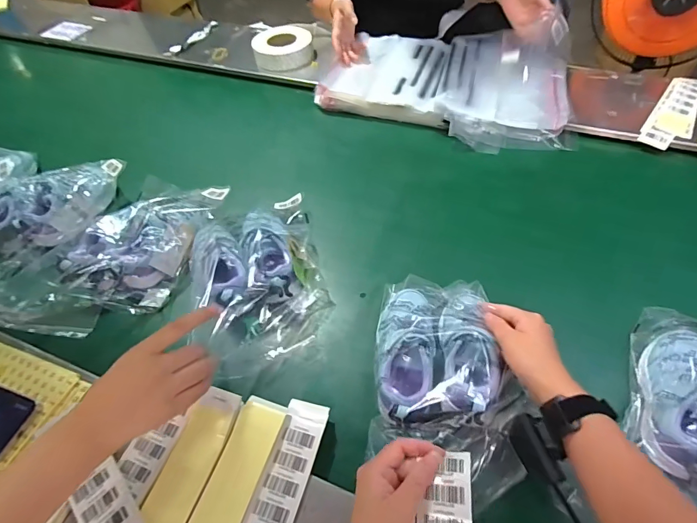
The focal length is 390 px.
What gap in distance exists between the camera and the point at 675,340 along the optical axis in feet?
1.502

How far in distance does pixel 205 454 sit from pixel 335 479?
152 millimetres

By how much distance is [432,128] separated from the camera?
82.5 cm

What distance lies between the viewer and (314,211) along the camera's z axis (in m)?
0.723

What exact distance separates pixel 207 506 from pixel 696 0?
129.2 centimetres

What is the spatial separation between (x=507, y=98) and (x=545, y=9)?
0.727 ft

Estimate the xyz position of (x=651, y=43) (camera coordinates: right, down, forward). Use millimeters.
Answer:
(713, -510, 906)

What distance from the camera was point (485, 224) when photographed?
0.710m

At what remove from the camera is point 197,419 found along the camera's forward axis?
0.457m

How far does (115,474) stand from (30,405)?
15.9 cm

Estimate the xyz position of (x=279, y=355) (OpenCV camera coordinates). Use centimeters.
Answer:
(-9.4, 13.0, 53.2)

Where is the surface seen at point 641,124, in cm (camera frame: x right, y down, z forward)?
(57.9, -26.9, 75.7)

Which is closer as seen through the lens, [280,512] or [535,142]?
[280,512]

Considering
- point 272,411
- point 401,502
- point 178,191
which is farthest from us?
point 178,191

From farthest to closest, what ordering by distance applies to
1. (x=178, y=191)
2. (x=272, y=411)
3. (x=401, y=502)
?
(x=178, y=191) > (x=272, y=411) > (x=401, y=502)

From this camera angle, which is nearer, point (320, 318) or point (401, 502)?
point (401, 502)

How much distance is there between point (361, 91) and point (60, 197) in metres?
0.617

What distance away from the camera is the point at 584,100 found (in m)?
0.806

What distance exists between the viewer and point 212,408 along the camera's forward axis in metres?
0.461

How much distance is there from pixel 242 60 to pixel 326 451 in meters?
0.968

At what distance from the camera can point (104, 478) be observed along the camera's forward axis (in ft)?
1.403

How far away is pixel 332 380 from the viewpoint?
0.526 metres
